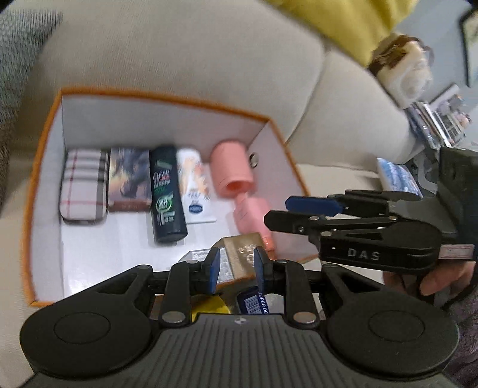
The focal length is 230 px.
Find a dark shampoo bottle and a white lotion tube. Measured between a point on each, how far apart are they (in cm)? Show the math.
Dark shampoo bottle: pixel (167, 196), depth ~ 25.9 cm
White lotion tube: pixel (194, 187), depth ~ 30.3 cm
Gap across the image ~ 2.8 cm
Depth gap = 30.3 - 25.9 = 4.4 cm
Distance = sqrt(gap across the image**2 + depth gap**2) = sqrt(2.8**2 + 4.4**2) = 5.2 cm
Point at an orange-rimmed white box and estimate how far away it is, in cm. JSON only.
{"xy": [167, 97], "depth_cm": 23.0}
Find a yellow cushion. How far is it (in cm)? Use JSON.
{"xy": [334, 23], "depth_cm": 30.7}
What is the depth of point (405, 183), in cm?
58.8
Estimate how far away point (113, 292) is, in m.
0.07
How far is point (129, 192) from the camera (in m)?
0.24
